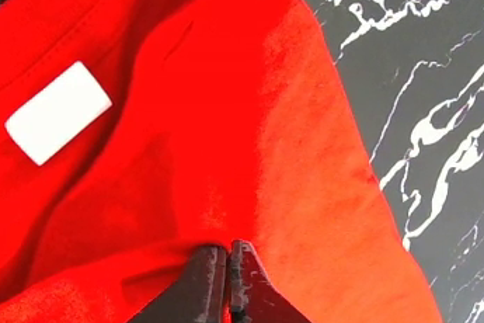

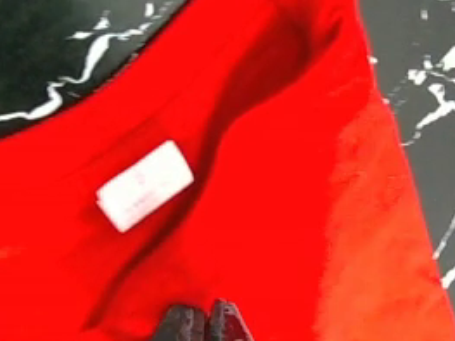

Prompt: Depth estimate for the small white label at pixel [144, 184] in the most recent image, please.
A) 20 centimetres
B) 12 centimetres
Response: A

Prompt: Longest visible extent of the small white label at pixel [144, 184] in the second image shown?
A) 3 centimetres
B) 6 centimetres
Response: A

